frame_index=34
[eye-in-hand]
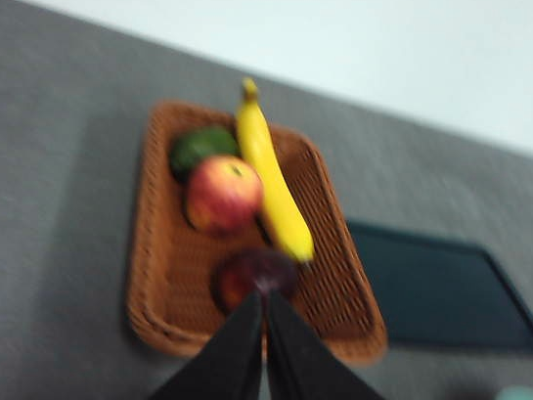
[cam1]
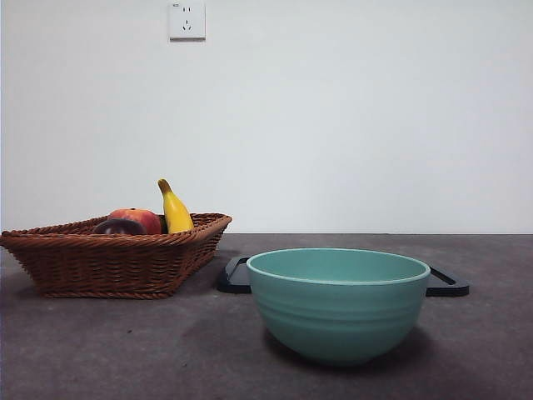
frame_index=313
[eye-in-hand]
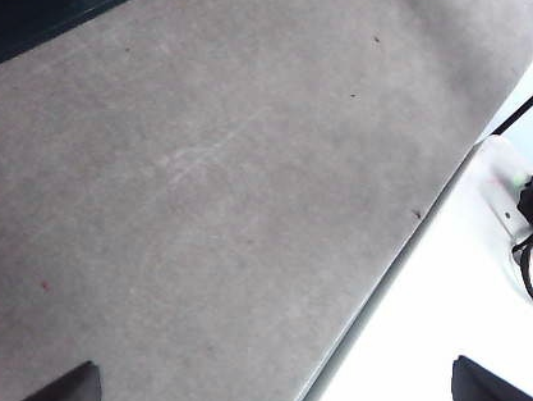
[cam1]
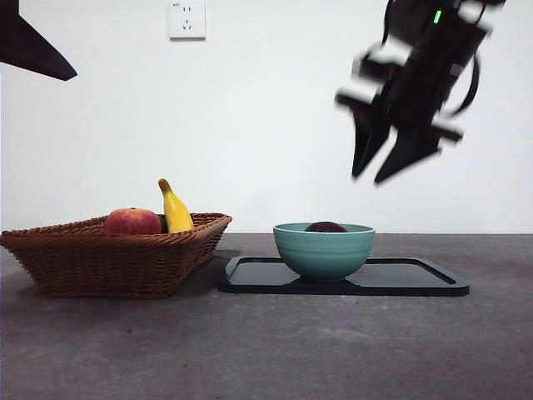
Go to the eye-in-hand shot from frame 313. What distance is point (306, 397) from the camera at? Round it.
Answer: About 35 cm.
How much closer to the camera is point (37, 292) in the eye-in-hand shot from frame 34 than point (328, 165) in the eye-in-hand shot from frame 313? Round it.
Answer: 10 cm.
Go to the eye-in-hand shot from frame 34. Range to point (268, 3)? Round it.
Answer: About 69 cm.
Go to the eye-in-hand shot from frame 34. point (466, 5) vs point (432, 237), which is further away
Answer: Point (466, 5).
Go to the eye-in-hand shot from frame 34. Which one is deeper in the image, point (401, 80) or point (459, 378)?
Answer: Point (401, 80).
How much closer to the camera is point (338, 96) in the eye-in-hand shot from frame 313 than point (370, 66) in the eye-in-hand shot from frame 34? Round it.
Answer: 33 cm.
